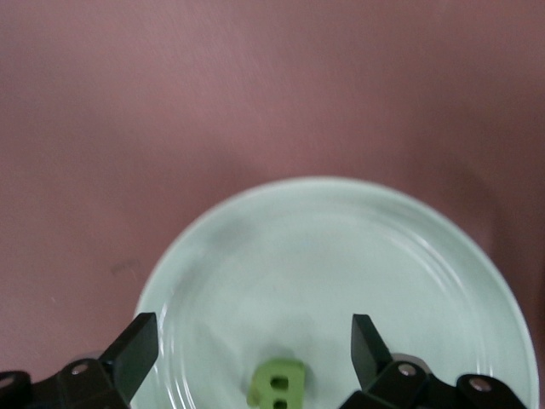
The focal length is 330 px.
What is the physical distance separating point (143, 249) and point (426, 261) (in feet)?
0.528

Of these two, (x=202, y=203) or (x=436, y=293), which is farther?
(x=202, y=203)

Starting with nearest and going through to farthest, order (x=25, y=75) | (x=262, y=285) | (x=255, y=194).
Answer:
1. (x=255, y=194)
2. (x=262, y=285)
3. (x=25, y=75)

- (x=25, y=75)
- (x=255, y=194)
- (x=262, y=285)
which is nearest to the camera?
(x=255, y=194)

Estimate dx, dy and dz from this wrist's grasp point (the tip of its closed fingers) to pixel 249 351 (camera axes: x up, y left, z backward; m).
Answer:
(-0.019, 0.004, -0.023)

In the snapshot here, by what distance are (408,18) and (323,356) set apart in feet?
0.636

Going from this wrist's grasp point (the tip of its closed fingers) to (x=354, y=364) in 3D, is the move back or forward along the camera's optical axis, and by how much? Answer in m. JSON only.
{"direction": "back", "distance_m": 0.020}

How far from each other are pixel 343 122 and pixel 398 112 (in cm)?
3.1

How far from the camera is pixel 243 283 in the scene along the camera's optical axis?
0.613 feet

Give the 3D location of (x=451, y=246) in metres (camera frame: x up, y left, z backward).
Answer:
(-0.019, -0.085, -0.158)

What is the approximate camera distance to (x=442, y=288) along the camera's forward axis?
0.173m

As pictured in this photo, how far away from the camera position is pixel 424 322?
0.176m

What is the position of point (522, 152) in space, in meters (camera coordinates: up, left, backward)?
(0.029, -0.132, -0.175)

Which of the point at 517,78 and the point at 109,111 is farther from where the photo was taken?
the point at 109,111

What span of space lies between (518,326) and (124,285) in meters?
0.209

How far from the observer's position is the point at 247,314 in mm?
187

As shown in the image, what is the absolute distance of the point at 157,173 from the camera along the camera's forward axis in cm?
19.8

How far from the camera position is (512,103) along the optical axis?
0.175 m

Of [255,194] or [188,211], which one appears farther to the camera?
[188,211]

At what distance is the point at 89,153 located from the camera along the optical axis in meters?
0.203

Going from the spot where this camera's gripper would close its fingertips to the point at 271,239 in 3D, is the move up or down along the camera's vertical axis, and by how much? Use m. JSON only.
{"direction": "up", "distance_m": 0.045}

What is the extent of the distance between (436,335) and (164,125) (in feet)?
0.635

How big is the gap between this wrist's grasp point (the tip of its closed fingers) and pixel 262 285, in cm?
2.9

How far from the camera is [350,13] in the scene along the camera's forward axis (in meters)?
0.185

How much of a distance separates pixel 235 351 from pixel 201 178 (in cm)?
10.2

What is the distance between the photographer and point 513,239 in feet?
0.575

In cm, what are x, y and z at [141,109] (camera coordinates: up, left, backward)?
(6.0, 8.1, -19.9)
